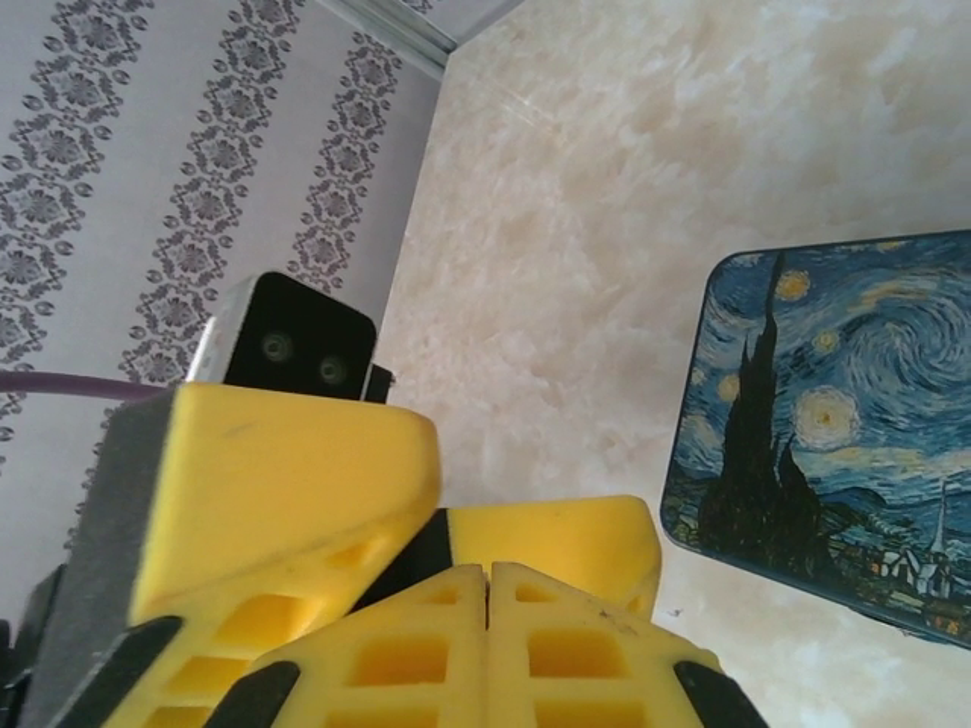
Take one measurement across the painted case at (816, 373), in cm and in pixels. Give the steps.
Real size ≈ 12.8 cm
Edge pixels: (816, 246), (816, 593)
Size in pixels = 593 - 246 = 347 px
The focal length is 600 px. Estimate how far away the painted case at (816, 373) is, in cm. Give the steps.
Depth = focal length * real size / size in pixels = 600 * 12.8 / 347 = 22.1 cm
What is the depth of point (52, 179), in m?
0.553
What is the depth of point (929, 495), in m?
0.183
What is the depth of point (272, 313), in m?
0.167
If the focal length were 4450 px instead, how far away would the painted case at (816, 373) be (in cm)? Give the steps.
Depth = focal length * real size / size in pixels = 4450 * 12.8 / 347 = 164.1 cm
